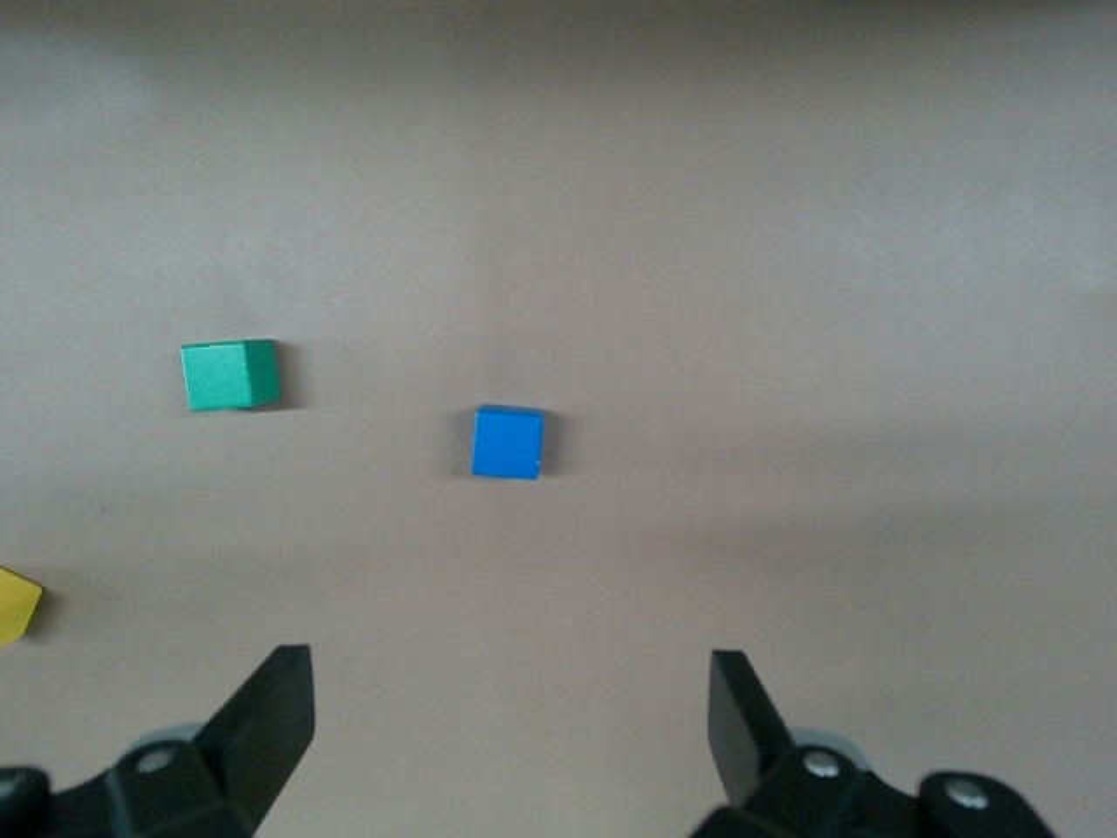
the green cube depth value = 500mm
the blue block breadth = 52mm
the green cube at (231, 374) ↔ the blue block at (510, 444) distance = 214mm
